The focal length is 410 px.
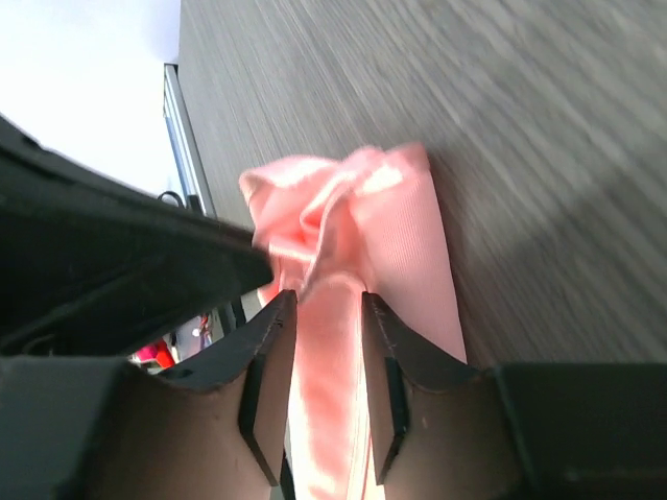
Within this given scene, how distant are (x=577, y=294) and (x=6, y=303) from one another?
0.149 metres

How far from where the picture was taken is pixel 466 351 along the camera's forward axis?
0.392 ft

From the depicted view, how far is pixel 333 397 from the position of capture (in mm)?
154

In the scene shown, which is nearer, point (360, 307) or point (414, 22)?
point (414, 22)

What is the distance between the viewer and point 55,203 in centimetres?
10.9

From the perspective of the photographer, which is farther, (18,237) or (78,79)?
(78,79)

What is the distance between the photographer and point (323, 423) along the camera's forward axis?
156 mm

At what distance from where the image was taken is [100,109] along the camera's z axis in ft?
1.844

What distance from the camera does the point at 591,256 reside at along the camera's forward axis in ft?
0.274

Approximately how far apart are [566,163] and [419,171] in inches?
1.61

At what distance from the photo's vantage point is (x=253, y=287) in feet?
0.471

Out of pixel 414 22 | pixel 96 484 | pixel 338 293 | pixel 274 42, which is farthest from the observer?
pixel 274 42

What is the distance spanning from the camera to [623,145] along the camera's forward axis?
76mm

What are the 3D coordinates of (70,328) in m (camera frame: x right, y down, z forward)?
(-0.082, 0.024, 0.126)

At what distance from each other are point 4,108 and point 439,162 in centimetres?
61.7

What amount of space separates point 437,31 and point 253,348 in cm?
9.7

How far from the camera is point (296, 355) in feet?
0.506

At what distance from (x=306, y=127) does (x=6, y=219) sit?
0.125 metres

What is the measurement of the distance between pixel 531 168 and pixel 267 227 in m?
0.085

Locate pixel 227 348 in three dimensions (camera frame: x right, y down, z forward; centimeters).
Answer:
(-2.3, 2.1, 8.9)

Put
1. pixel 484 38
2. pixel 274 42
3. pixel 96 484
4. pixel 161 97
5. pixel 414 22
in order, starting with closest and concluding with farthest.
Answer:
1. pixel 96 484
2. pixel 484 38
3. pixel 414 22
4. pixel 274 42
5. pixel 161 97

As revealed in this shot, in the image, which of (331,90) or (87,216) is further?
(331,90)

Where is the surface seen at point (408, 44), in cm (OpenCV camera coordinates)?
(2.3, -6.3, 12.4)
